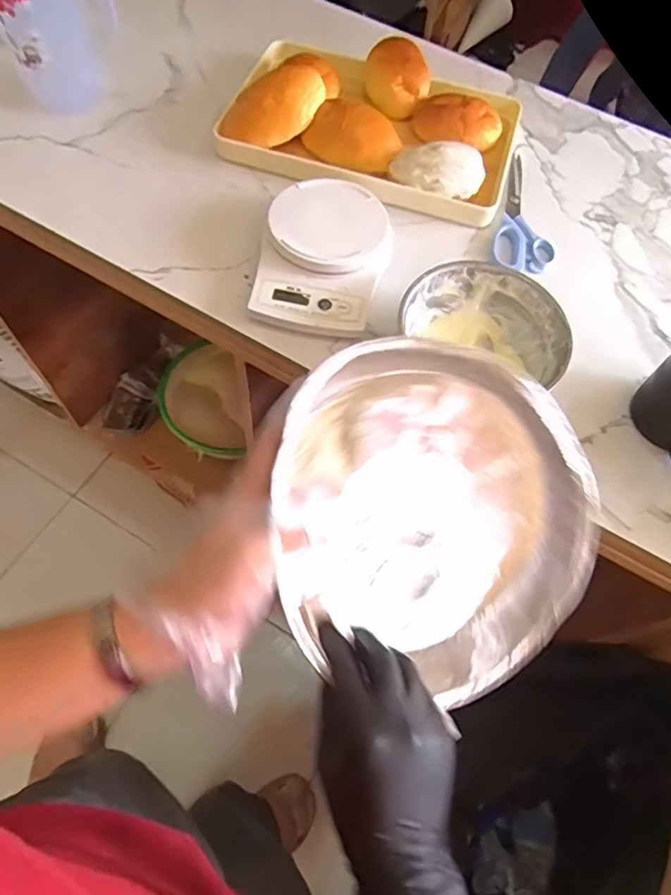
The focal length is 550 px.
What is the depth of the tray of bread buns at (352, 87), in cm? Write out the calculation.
Opposite edges: (230, 102), (508, 172)
True size parallel to the image plane ~ 35.8 cm
Apparent size = sqrt((508 - 230)**2 + (172 - 102)**2) = 287 px
Depth = focal length * true size / apparent size = 550 * 35.8 / 287 = 68.6 cm
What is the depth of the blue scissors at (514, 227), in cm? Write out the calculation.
Opposite edges: (520, 154), (495, 262)
True size parallel to the image plane ~ 13.3 cm
Apparent size = sqrt((520 - 495)**2 + (262 - 154)**2) = 111 px
Depth = focal length * true size / apparent size = 550 * 13.3 / 111 = 65.9 cm
